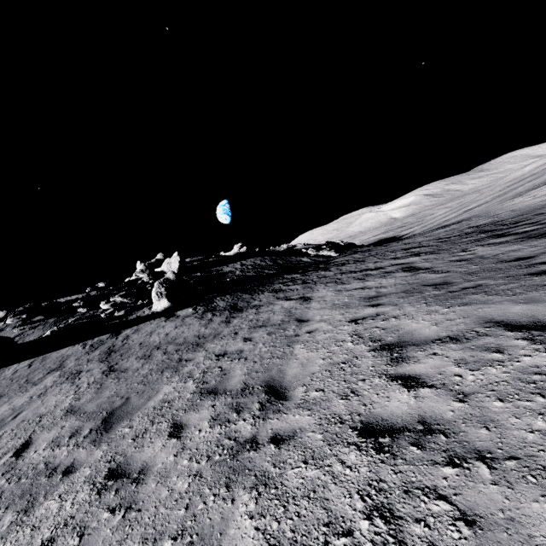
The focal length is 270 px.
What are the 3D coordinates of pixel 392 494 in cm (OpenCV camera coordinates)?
(105, 195, 241)

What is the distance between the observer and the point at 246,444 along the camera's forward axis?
396 centimetres

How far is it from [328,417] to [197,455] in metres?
2.07

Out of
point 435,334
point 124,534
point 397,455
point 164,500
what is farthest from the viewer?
point 435,334

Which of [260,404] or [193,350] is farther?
[193,350]

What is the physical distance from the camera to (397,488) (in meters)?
2.44

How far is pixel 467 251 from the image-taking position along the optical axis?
11.3 meters

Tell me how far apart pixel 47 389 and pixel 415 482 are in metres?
11.5

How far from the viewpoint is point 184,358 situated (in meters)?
9.06

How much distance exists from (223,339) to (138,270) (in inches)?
1109

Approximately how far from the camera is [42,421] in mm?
7113

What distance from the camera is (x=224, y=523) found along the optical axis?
285 cm

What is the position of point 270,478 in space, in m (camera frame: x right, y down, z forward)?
(-0.02, 2.39, 3.18)

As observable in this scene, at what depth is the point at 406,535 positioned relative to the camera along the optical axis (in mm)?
2064

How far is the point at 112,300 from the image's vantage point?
65.3ft

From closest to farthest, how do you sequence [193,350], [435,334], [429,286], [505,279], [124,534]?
[124,534]
[435,334]
[505,279]
[429,286]
[193,350]

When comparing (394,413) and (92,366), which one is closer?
(394,413)

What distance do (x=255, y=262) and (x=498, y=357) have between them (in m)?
29.2

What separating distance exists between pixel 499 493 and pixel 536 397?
50.5 inches

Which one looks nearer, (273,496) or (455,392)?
(273,496)

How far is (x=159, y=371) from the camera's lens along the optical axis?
8453 millimetres

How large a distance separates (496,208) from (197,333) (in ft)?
99.6

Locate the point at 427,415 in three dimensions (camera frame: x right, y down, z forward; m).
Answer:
(1.79, 1.64, 3.16)
